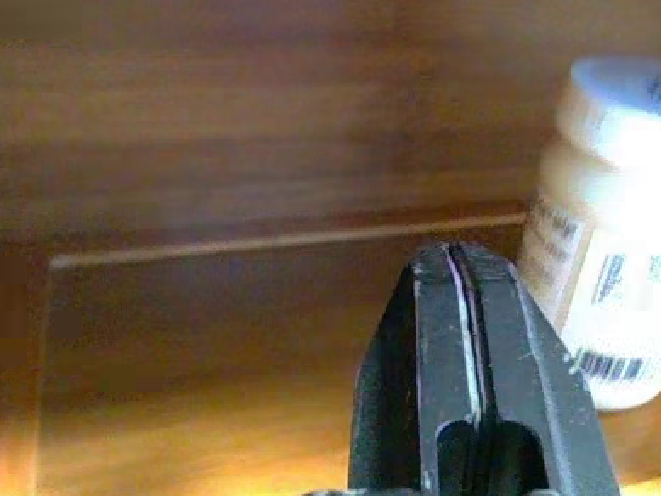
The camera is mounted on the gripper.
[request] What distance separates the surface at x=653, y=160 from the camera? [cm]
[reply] roughly 16.3 cm
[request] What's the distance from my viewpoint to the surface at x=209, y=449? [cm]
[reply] roughly 18.9 cm
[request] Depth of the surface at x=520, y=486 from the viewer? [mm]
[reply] roughly 69 mm
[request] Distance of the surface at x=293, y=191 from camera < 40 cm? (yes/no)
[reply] yes
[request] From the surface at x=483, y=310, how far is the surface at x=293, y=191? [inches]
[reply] roughly 7.7 in
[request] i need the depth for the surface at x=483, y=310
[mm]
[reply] roughly 82 mm
